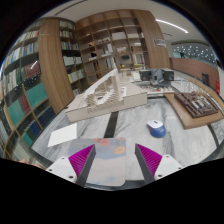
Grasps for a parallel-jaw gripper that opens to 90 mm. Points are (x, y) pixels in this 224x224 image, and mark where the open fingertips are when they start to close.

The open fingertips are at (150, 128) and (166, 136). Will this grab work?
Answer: No

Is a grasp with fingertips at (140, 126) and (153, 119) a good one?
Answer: No

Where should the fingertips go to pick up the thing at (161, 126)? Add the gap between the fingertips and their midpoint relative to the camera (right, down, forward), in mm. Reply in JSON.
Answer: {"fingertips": [[148, 132], [167, 131]], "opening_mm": 85, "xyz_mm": [196, 86, 330]}

